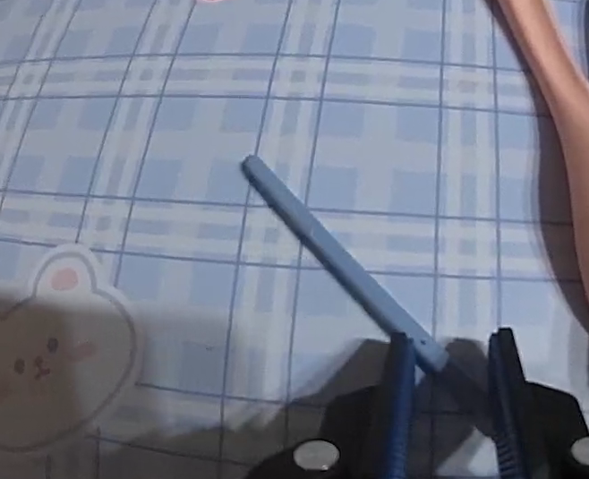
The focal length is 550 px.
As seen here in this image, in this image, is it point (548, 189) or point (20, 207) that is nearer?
point (548, 189)

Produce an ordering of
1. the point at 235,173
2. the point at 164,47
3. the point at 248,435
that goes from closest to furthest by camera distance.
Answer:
the point at 248,435, the point at 235,173, the point at 164,47

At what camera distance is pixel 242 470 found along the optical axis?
12.8 centimetres

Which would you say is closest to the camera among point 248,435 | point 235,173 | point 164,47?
point 248,435

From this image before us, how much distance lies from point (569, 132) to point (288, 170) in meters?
0.078

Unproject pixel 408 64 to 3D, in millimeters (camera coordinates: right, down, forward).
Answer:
(33, -53, 159)

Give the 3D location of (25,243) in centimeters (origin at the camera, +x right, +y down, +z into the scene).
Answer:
(-8.6, 0.2, 15.8)

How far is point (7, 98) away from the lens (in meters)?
0.180

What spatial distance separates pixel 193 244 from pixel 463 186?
7.5cm

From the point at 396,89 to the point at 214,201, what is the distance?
62 mm

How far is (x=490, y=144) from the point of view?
146mm

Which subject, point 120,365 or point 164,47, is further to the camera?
point 164,47

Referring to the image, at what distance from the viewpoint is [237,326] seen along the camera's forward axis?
0.140 m

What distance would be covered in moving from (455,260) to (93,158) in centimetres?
11.2

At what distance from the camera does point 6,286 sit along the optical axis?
15.4 centimetres

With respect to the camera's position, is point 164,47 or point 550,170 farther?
point 164,47

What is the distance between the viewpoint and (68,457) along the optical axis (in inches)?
5.32

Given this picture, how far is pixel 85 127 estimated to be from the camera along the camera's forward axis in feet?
0.553

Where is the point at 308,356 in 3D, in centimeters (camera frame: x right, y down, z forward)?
(0.3, 2.9, 13.4)

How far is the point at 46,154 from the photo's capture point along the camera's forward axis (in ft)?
0.551

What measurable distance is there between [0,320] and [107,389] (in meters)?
0.045

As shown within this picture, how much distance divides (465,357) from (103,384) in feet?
0.314

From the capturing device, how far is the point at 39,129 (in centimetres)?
17.2
